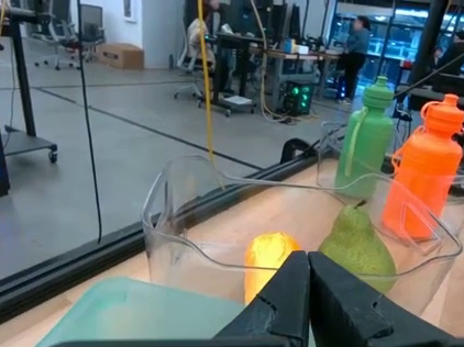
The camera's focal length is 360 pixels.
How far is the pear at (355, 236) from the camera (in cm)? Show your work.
Actual size: about 6.7 cm
Opposite edges: (334, 222), (393, 261)
Apparent size = sqrt((393 - 334)^2 + (261 - 222)^2) = 71 px
Depth = focal length * actual size / apparent size = 360 * 6.7 / 71 = 34.0 cm
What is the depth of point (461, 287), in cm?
41.7
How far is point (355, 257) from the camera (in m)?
0.34
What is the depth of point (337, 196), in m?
0.60
